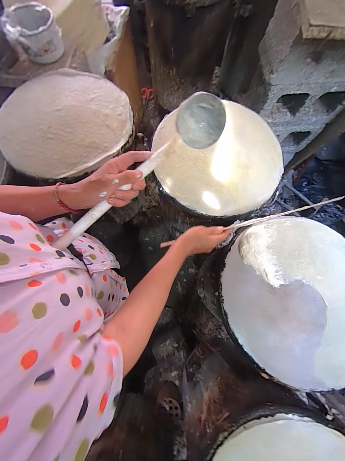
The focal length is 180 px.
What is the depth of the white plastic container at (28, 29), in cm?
60.4
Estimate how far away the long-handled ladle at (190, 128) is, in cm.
31.7
